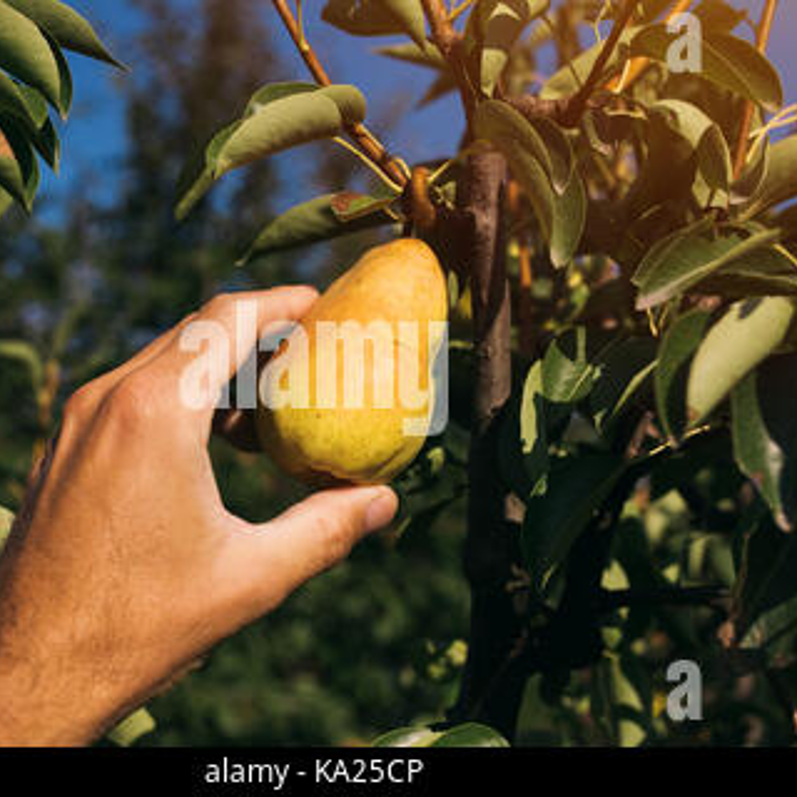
Please check if the yellow pear at pixel (359, 372)'s width goes beyond 3 centimeters. Reply YES or NO.
YES

The yellow pear at pixel (359, 372) length? Roughly is fine.
9 centimeters

i need the depth for the yellow pear at pixel (359, 372)
Roughly is fine.
41 centimeters

Depth to the green leaf at pixel (275, 130), please. Roughly is fine.
41 centimeters

